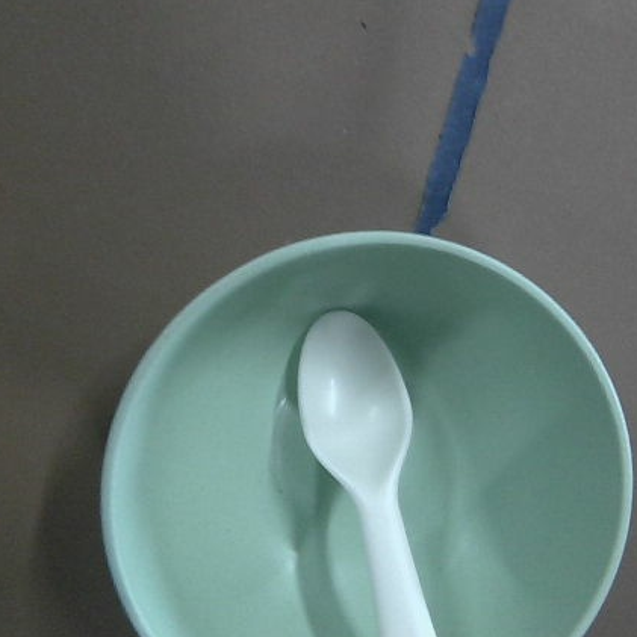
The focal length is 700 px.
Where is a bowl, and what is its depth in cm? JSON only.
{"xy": [232, 540], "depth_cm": 21.2}
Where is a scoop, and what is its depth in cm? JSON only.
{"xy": [353, 400], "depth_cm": 21.7}
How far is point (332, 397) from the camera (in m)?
0.216
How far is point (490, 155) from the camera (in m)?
0.229
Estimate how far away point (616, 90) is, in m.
0.232
